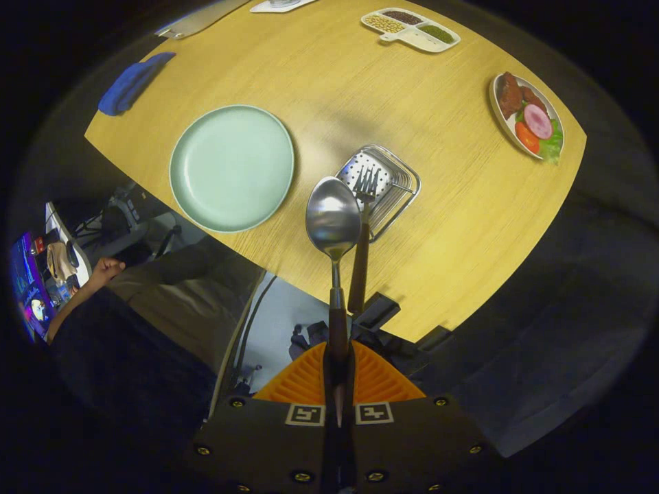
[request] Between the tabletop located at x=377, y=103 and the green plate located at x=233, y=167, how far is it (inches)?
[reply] 8.9 inches
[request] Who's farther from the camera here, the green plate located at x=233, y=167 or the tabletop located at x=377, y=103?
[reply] The green plate
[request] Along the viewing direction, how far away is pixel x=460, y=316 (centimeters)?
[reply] 38.1 centimeters
